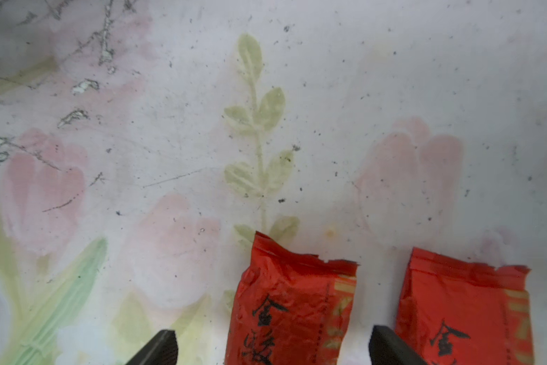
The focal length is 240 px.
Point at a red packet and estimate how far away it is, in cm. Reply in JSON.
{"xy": [294, 297], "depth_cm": 11.2}
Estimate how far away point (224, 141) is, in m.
0.137
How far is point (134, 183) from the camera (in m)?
0.143
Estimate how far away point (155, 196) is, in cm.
14.2
